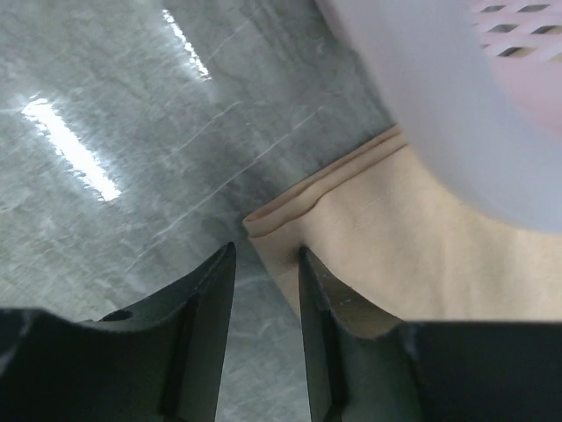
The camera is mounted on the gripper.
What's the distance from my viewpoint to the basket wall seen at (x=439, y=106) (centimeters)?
4.2
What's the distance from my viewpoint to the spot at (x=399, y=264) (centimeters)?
17.4
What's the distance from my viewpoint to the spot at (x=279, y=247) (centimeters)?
15.3
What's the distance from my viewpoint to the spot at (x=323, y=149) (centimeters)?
14.9
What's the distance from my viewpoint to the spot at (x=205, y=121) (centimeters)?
13.6
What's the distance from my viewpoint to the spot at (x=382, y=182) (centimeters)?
15.9
